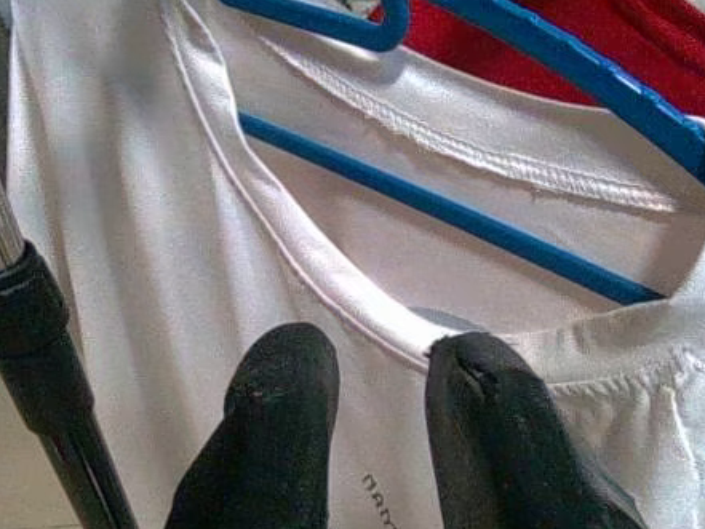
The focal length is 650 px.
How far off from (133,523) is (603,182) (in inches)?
10.46

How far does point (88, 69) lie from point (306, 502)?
26.7 centimetres

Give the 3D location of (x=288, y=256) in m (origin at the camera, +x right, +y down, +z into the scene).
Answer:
(-0.024, -0.002, 0.245)

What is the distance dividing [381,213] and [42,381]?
142mm

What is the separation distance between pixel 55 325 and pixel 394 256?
0.420 feet

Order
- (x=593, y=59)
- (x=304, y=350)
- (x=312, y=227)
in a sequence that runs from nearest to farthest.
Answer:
(x=304, y=350), (x=593, y=59), (x=312, y=227)

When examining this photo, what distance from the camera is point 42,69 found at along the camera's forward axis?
29.0cm

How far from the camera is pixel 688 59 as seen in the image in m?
0.240

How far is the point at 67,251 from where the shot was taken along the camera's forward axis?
337mm

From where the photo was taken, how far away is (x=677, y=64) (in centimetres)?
24.4

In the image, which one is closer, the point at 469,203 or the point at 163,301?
the point at 469,203

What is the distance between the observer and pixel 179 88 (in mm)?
256

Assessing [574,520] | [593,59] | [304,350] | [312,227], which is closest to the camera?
[574,520]

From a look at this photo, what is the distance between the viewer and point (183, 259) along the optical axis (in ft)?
0.964

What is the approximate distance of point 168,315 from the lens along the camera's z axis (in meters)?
0.315

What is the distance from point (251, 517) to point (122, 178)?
0.261 m

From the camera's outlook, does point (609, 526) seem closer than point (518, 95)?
Yes

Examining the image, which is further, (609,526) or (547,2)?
(547,2)

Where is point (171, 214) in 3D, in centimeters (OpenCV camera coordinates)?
(-8.0, -2.1, 28.6)

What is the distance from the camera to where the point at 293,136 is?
0.242 m

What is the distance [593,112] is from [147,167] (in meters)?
0.185

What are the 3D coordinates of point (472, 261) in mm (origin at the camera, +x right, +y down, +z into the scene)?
(41, 0, 225)

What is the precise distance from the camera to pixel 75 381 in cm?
25.4
